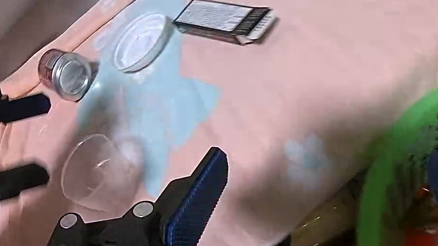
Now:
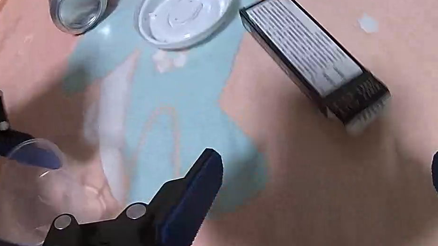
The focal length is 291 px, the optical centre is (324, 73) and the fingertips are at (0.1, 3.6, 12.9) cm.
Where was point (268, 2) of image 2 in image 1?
[187, 8]
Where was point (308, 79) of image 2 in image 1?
[222, 29]
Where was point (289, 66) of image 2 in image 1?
[211, 29]
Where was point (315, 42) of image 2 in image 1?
[220, 10]
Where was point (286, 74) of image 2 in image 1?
[211, 37]
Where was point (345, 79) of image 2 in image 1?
[242, 17]
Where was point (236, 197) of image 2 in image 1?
[208, 111]
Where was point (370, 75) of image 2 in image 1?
[257, 7]
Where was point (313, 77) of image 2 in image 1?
[223, 26]
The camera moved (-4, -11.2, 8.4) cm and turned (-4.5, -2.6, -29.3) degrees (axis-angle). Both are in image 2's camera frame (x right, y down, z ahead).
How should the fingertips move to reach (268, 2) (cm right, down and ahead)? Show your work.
Match in image 1: (187, 8)
Lens distortion: too large to triangulate
Estimated depth ≈ 23.2 cm
Right of the camera ≈ -4.6 cm
Down from the camera ≈ -5.9 cm
Offset = (right, down, depth) − fingertips = (-4.6, -5.9, 23.2) − (0.1, 3.6, 12.9) = (-4.7, -9.5, 10.3) cm
Between the fingers? no
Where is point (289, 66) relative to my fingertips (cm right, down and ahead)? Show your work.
Match in image 1: (211, 29)
Lens distortion: too large to triangulate
Estimated depth ≈ 19.8 cm
Right of the camera = (x − centre x) × depth ÷ focal length = (289 − 324) × 19.8 ÷ 291 = -2.4 cm
Down from the camera = (y − centre y) × depth ÷ focal length = (66 − 73) × 19.8 ÷ 291 = -0.5 cm
Offset = (right, down, depth) − fingertips = (-2.4, -0.5, 19.8) − (0.1, 3.6, 12.9) = (-2.5, -4.1, 6.9) cm
Between the fingers? no
